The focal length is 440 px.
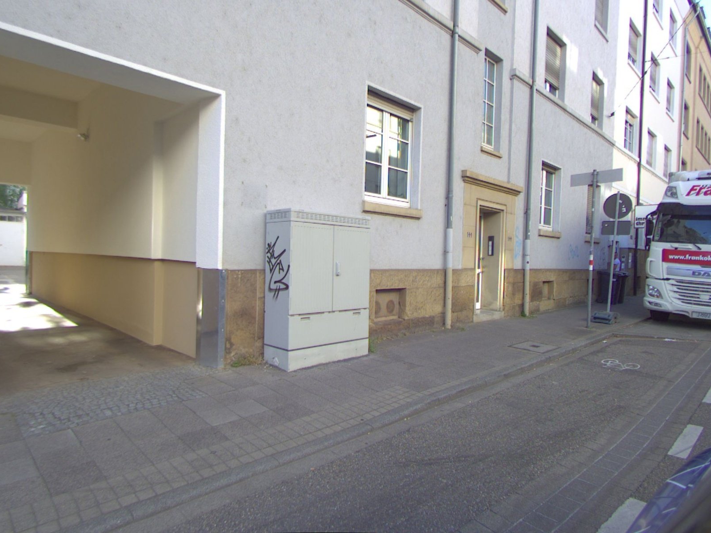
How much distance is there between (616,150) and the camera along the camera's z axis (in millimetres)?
16311

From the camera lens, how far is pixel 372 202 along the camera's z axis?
6818 millimetres

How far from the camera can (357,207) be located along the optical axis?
6661 millimetres

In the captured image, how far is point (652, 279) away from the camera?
11412 mm

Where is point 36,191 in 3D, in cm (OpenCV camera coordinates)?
(-857, -195, 1132)

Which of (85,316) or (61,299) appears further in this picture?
(61,299)

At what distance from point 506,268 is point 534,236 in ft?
5.68

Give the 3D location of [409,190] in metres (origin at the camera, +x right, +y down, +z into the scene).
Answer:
(0.95, -1.30, 7.92)

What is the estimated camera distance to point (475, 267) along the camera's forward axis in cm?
924

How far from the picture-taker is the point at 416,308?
780cm

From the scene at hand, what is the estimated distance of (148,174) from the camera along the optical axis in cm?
610

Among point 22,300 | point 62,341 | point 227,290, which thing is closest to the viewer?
point 227,290

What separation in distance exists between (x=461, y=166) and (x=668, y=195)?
20.2 feet

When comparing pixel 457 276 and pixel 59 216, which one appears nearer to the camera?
pixel 457 276

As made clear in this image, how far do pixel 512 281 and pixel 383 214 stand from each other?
4792 millimetres

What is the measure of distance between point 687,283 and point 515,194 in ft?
14.9

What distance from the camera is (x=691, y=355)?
743 cm

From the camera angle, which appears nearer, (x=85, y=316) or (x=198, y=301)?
(x=198, y=301)

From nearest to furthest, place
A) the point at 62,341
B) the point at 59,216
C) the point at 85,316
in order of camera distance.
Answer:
the point at 62,341 → the point at 85,316 → the point at 59,216

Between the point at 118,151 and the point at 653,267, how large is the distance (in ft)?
39.8

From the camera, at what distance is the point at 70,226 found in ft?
29.5

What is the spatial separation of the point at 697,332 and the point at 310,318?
8.82 metres

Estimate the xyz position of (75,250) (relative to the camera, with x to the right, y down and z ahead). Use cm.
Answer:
(-575, -31, 872)
